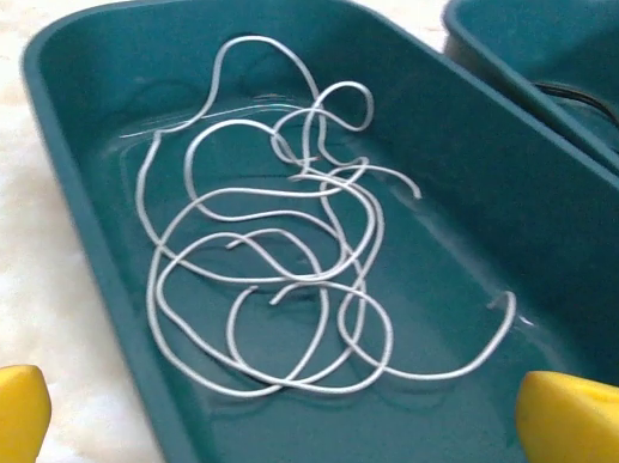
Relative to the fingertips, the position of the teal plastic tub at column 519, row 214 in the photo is higher.
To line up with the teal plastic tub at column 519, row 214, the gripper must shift right.
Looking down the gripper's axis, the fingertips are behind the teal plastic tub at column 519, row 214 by 0.11 m.
